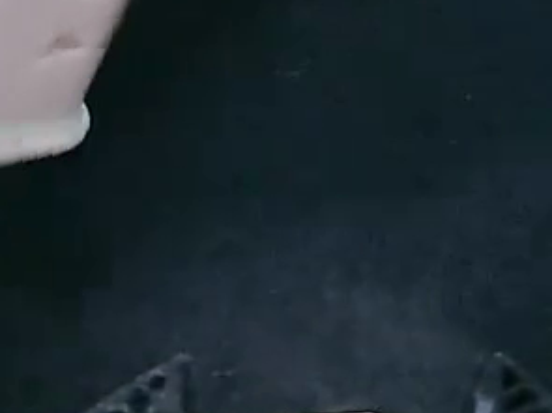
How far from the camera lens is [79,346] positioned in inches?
8.33

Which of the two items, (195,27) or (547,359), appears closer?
(547,359)

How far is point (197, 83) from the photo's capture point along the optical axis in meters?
0.227

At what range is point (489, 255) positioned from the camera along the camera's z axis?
198mm

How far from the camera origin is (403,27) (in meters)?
0.220

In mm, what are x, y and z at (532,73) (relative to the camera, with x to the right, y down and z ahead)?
(61, -32, 209)

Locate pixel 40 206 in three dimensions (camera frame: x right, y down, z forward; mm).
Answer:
(-63, 0, 225)

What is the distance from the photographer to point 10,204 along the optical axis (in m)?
0.227

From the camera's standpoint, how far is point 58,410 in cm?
20.8

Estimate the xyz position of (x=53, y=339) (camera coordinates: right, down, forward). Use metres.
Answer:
(-0.057, 0.034, 0.214)

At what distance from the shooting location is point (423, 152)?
0.684 ft

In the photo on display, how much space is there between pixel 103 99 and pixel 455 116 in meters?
0.093

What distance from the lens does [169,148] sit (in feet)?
0.731

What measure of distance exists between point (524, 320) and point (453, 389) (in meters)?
0.022

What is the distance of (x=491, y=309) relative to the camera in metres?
0.194

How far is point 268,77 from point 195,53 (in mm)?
22

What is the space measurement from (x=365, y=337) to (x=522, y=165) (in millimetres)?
55

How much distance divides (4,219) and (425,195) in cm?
11.1
